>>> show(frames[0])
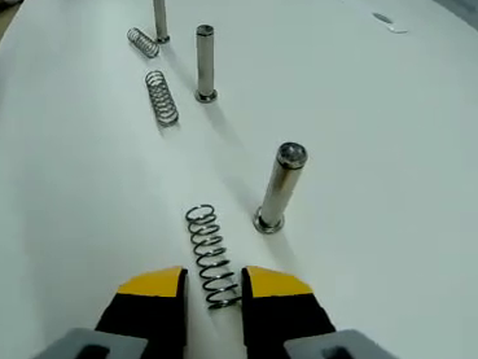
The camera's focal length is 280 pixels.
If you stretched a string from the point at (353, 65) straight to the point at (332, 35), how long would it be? 68 mm
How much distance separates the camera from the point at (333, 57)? 255 mm
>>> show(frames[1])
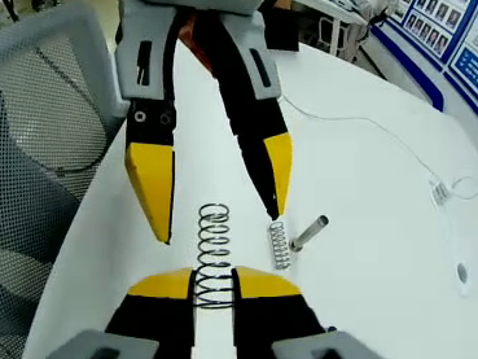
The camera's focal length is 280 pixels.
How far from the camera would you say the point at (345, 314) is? 261 mm
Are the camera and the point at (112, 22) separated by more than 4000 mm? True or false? false
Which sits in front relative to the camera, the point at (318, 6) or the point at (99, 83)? the point at (99, 83)
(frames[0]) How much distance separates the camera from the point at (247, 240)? 141 mm
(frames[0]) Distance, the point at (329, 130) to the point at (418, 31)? 377 mm
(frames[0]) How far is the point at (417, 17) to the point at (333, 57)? 386 mm
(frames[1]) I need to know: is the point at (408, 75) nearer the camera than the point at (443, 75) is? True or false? false
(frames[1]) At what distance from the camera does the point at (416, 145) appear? 574 mm
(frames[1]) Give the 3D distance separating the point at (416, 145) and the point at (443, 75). 2522 mm
